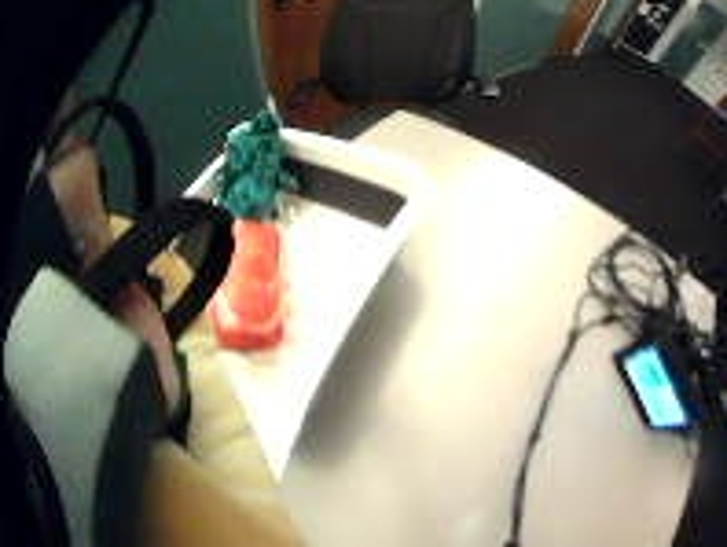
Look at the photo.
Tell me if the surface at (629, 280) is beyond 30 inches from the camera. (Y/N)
N
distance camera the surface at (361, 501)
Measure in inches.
10.4 inches
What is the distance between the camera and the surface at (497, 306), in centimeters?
35.8 centimeters
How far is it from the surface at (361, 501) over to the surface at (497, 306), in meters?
0.290 meters
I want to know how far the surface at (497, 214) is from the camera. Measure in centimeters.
43.5 centimeters
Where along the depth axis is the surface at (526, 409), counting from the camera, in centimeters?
29.0 centimeters
